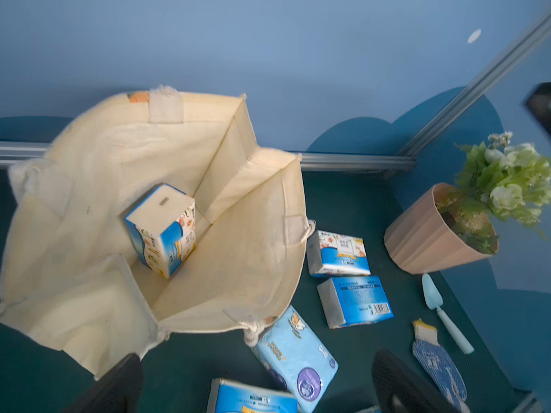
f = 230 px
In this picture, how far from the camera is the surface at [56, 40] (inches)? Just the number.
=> 11.7
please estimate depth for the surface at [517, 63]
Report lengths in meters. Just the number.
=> 0.607
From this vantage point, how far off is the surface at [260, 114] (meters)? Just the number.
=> 0.530
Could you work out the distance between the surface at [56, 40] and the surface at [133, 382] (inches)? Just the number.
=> 16.7
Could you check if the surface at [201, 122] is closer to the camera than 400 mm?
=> yes
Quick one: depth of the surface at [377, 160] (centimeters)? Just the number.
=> 79.1
